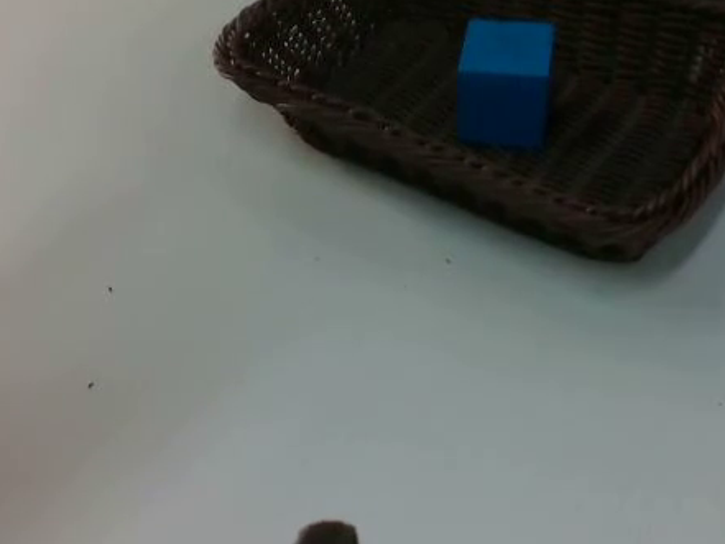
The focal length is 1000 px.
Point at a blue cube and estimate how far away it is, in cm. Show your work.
Location: (505, 64)
Edge pixels: (499, 145), (508, 22)
Size in pixels = √((508 - 499)² + (145 - 22)²) = 123 px
Real size ≈ 6.8 cm
Depth = focal length · real size / size in pixels = 1000 · 6.8 / 123 = 55.3 cm
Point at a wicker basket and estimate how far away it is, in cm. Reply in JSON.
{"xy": [669, 74], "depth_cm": 59.0}
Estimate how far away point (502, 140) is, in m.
0.572
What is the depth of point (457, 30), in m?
0.652
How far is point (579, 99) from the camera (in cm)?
60.2
